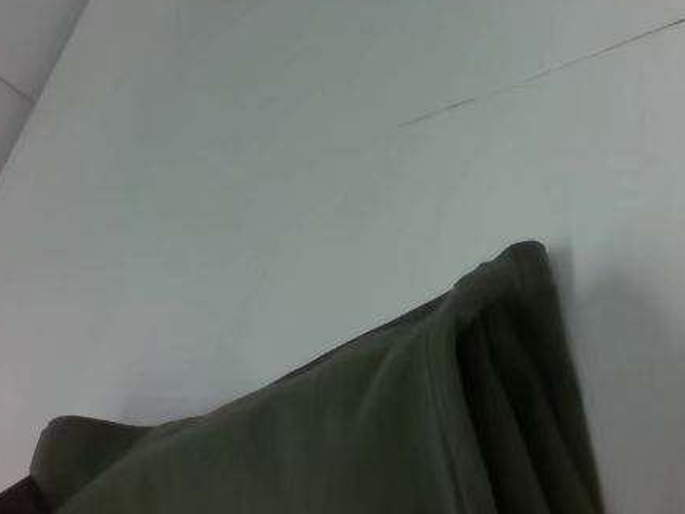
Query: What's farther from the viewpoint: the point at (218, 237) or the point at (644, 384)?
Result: I'd go with the point at (218, 237).
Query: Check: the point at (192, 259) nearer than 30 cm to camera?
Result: no
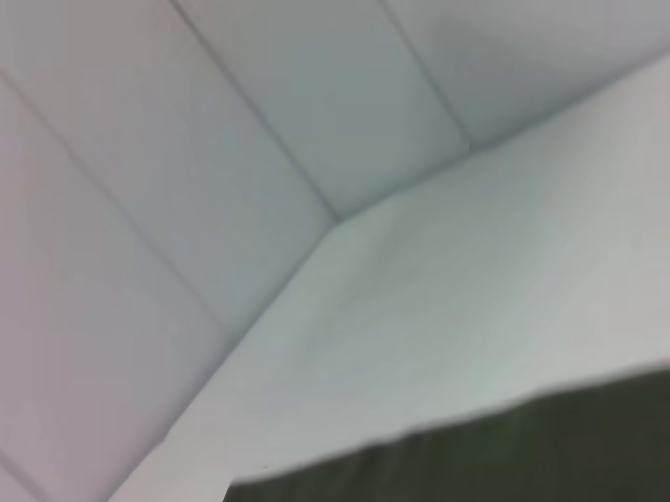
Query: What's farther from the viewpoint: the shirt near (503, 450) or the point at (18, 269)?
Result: I'd go with the point at (18, 269).
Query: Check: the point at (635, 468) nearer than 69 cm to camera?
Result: yes
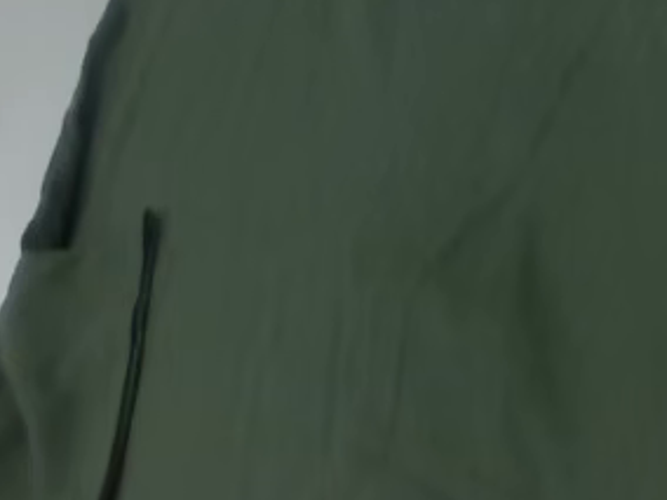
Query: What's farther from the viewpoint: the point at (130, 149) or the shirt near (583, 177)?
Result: I'd go with the point at (130, 149).
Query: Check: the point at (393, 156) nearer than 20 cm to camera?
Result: no
